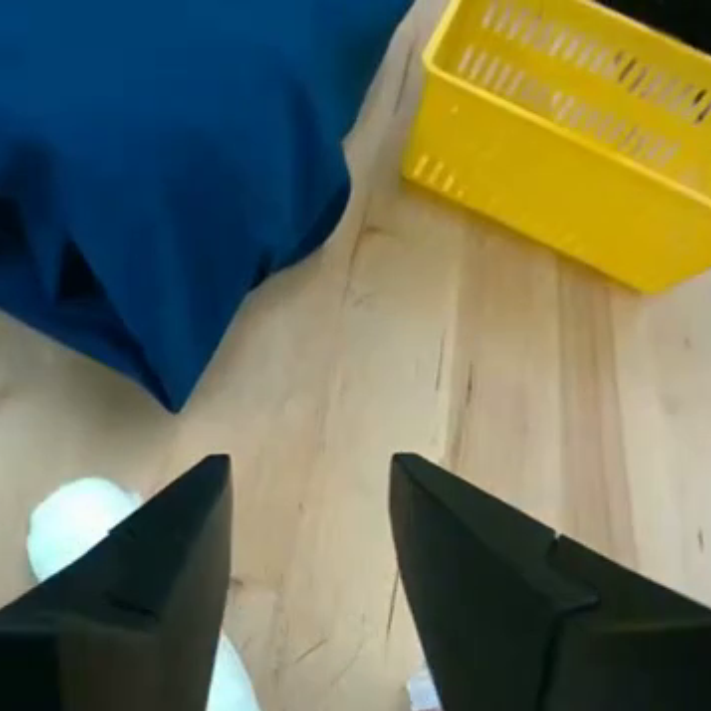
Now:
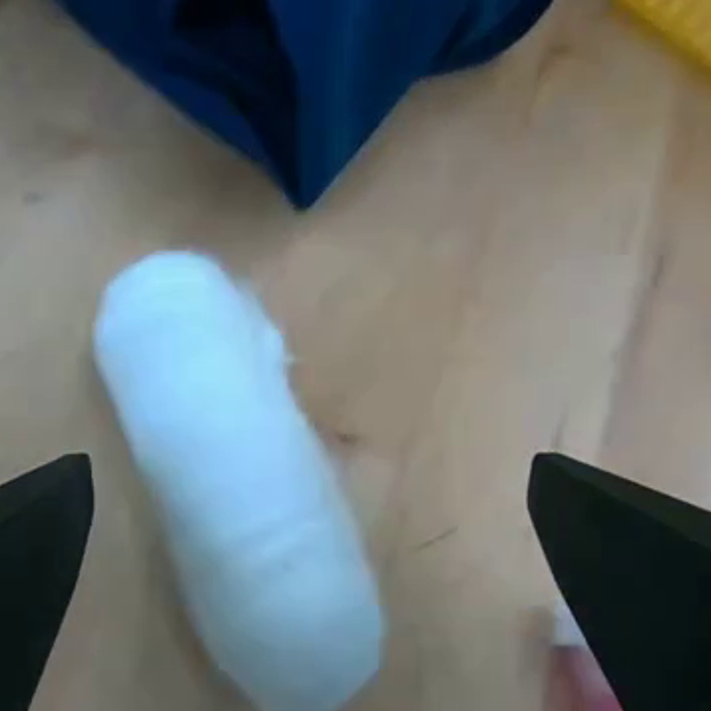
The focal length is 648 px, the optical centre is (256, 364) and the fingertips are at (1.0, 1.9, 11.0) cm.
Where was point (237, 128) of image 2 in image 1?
[118, 361]
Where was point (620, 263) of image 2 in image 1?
[435, 397]
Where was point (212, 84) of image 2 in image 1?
[95, 332]
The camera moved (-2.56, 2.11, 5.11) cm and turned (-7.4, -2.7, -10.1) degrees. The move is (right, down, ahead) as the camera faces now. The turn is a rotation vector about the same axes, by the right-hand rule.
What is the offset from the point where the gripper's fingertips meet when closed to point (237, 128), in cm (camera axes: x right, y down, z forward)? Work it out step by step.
Same point in image 1: (118, 361)
Lens distortion: small
With the camera's turn undone = (118, 361) rotated by (7.4, 2.7, 10.1) degrees = (158, 256)
Shift in y = 256 - 128 = 128 px
Pixels from centre = 256 - 364 = -108 px
Depth = (focal length * move down - pixels from centre * move ahead) / shift = (648 * 2.11 - (-108) * 5.11) / 128 = (1367.28 - (-551.88)) / 128 = 1919.16 / 128 = 15.0 cm
Right of the camera = (x - centre x) * depth / focal length = (237 - 256) * 15.0 / 648 = -0.4 cm
Down from the camera = (y - centre y) * depth / focal length = (128 - 364) * 15.0 / 648 = -5.5 cm
From the fingertips = (right, down, depth) - fingertips = (-0.4, -5.5, 15.0) - (1.0, 1.9, 11.0) = (-1.4, -7.4, 4.0) cm
If I closed now, would that point be between the fingertips? no
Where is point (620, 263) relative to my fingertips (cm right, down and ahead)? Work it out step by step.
Same point in image 1: (435, 397)
Lens distortion: small
With the camera's turn undone = (435, 397) rotated by (7.4, 2.7, 10.1) degrees = (467, 348)
Shift in x = 467 - 620 = -153 px
Pixels from centre = 467 - 256 = 211 px
Depth = (focal length * move right - pixels from centre * move ahead) / shift = (648 * (-2.56) - 211 * 5.11) / (-153) = (-1658.88 - 1078.21) / (-153) = -2737.09 / (-153) = 17.9 cm
Right of the camera = (x - centre x) * depth / focal length = (620 - 256) * 17.9 / 648 = 10.1 cm
Down from the camera = (y - centre y) * depth / focal length = (263 - 364) * 17.9 / 648 = -2.8 cm
From the fingertips = (right, down, depth) - fingertips = (10.1, -2.8, 17.9) - (1.0, 1.9, 11.0) = (9.1, -4.7, 6.9) cm
If I closed now, would that point be between the fingertips? no
